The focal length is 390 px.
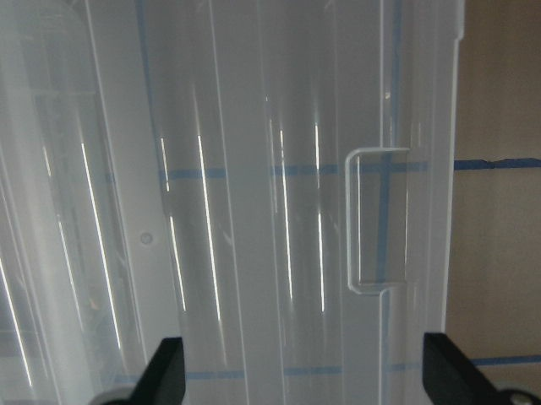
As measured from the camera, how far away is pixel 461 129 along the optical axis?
1.300ft

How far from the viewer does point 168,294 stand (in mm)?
428

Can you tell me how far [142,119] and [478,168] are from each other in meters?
0.345

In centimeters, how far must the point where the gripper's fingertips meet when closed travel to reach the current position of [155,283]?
30.0

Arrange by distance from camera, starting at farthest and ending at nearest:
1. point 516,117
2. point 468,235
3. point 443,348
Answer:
point 468,235 → point 516,117 → point 443,348

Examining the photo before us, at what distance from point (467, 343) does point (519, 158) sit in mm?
221

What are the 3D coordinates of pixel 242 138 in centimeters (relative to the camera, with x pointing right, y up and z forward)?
(-3.0, 6.4, 39.1)

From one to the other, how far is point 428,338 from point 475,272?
0.343m

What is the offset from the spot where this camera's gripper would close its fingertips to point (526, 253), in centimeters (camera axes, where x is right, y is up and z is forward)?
(26.9, 0.1, 27.3)

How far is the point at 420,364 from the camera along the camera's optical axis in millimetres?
392

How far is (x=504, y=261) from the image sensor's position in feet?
1.425

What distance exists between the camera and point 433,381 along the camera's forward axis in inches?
5.39

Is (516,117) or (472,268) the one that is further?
(472,268)

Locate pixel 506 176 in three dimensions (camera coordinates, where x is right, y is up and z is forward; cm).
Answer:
(24.5, 2.7, 41.0)

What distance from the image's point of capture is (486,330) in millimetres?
457

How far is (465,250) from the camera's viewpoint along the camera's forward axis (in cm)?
43.0

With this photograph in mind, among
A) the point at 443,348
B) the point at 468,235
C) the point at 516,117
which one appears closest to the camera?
the point at 443,348

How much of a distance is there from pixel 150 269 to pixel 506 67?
415 mm

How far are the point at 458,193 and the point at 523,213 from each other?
0.077m

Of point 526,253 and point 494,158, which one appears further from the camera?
point 526,253

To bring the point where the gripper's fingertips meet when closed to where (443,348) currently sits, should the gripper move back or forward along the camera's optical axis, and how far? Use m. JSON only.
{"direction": "back", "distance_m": 0.028}

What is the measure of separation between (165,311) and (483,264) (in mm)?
355

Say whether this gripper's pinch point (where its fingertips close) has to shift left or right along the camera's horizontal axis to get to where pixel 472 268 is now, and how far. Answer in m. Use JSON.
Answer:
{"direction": "right", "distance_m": 0.211}

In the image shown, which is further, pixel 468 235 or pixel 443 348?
pixel 468 235

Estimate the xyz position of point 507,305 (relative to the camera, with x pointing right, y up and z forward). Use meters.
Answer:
(0.270, -0.119, 0.449)

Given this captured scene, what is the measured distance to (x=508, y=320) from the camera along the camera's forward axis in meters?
0.454

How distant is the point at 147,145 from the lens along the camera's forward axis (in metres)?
0.391
